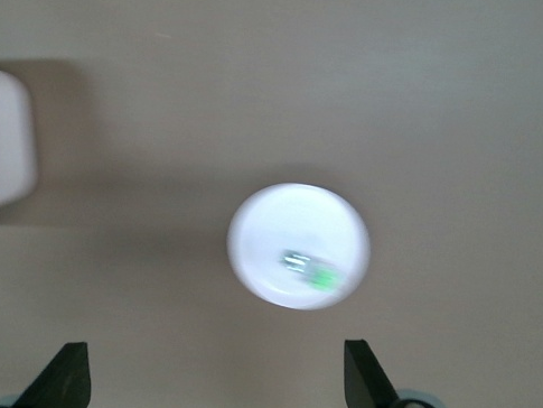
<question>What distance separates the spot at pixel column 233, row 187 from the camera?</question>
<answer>Around 63.6 centimetres.</answer>
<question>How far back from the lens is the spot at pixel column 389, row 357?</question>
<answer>Around 66.7 centimetres.</answer>
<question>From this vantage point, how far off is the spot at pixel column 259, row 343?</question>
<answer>Around 68.3 centimetres.</answer>
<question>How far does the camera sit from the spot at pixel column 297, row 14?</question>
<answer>Around 57.9 centimetres.</answer>
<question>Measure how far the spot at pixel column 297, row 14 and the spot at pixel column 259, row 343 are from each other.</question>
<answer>Around 48.8 centimetres.</answer>
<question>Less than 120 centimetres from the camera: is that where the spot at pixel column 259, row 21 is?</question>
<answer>Yes.</answer>
